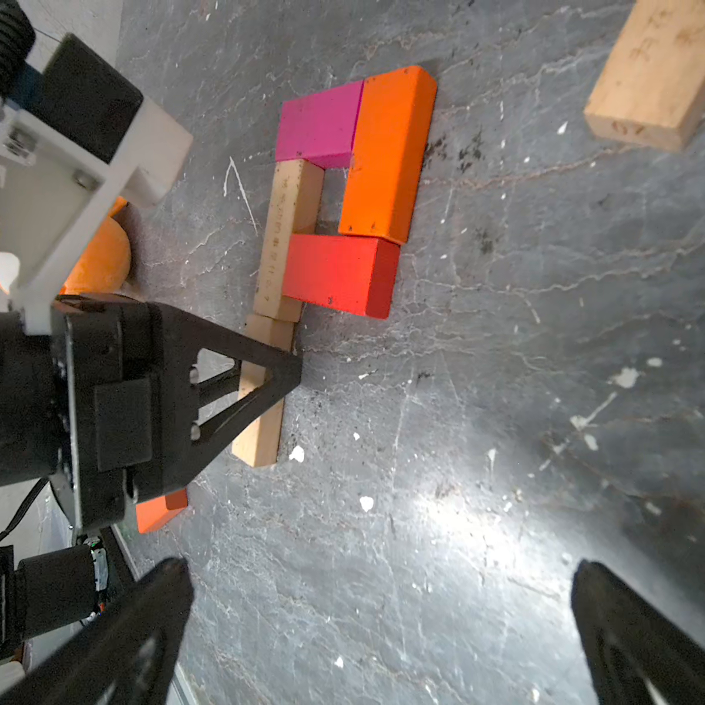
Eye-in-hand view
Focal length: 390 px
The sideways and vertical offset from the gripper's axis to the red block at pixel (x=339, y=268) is 2.3 cm to the left and 4.1 cm up.
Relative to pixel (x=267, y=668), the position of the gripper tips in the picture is higher.
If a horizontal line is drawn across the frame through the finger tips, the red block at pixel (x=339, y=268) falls above it.
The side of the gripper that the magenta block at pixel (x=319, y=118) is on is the left.
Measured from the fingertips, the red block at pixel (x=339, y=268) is 11.9 cm away.
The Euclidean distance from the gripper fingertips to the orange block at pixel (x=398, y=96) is 15.8 cm.
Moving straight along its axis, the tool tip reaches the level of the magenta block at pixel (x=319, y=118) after 15.2 cm.
